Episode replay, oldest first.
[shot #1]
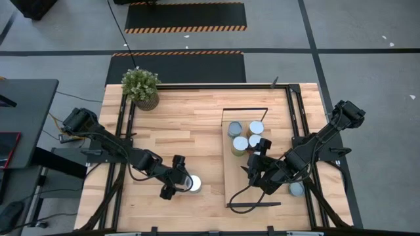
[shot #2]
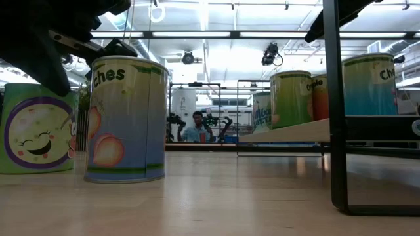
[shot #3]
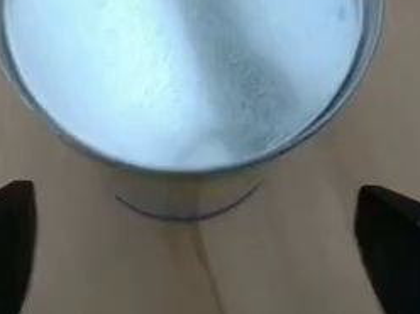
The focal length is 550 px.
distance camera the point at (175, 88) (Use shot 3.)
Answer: Around 92mm.
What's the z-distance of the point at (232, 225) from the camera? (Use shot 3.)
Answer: It's 184mm away.
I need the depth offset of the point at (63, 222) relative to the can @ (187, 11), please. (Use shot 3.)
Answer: Roughly 86mm farther from the camera.
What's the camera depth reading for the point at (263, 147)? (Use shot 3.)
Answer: Depth: 94mm.
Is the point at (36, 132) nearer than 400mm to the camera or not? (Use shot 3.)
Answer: yes
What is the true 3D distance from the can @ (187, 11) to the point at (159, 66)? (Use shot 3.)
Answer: ~11mm
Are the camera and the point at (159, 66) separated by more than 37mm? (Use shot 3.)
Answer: yes
